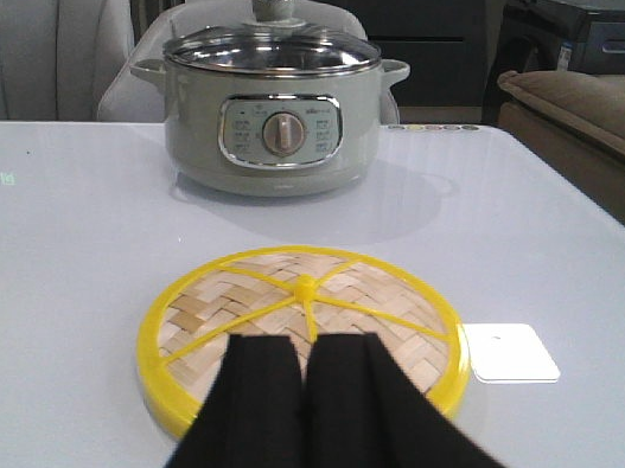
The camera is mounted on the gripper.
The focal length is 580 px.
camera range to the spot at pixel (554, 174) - 29.2 inches
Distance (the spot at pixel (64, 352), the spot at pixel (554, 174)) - 23.8 inches
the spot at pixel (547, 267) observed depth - 21.0 inches
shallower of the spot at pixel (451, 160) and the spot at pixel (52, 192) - the spot at pixel (52, 192)
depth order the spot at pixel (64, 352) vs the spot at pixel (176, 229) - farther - the spot at pixel (176, 229)
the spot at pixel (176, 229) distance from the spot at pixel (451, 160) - 15.4 inches
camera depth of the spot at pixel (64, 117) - 55.5 inches
